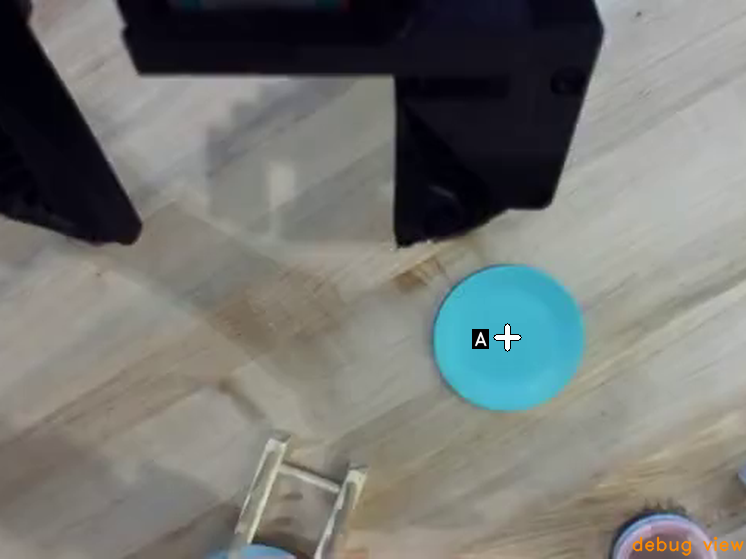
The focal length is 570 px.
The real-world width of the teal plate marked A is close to 11.6 centimeters.
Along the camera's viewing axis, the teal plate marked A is 43.7 centimeters out.
